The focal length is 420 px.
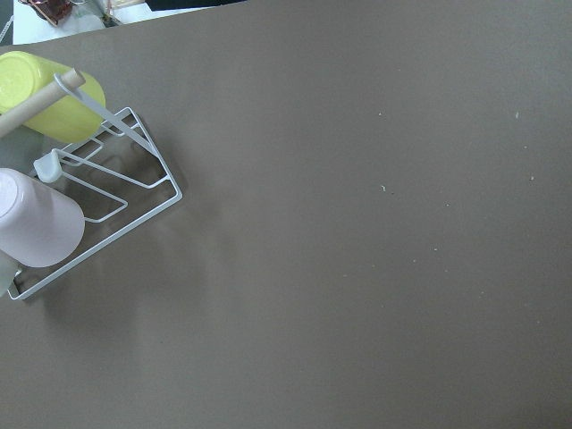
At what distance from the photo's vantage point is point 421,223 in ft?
1.46

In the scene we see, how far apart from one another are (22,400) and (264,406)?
275 millimetres

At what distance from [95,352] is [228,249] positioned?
187mm

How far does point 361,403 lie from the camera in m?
0.42

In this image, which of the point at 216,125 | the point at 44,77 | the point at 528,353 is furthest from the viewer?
the point at 216,125

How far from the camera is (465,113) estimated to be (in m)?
0.46

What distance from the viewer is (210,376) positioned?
0.44 metres

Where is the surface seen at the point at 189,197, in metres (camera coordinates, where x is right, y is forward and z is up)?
(-0.112, 0.483, 0.022)

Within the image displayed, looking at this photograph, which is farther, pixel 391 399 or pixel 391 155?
pixel 391 155

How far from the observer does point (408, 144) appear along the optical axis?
46.2cm

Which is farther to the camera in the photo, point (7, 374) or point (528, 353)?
point (7, 374)

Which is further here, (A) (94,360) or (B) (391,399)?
(A) (94,360)

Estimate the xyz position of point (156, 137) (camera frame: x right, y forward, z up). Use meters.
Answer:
(-0.156, 0.501, 0.096)

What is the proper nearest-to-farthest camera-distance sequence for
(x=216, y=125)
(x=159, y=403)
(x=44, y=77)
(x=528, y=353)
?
(x=44, y=77) < (x=528, y=353) < (x=159, y=403) < (x=216, y=125)

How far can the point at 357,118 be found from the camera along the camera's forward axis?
475 mm

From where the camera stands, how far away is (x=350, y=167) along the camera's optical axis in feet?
1.53

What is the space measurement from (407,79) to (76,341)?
480 mm

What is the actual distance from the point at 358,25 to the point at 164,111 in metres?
0.26

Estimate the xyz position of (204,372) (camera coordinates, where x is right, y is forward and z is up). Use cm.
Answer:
(-8.8, 44.5, -16.6)

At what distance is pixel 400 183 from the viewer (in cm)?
45.6

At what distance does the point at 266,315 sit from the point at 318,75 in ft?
0.93

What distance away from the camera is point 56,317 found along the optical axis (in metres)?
0.48

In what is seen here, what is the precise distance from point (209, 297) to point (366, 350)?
178 millimetres
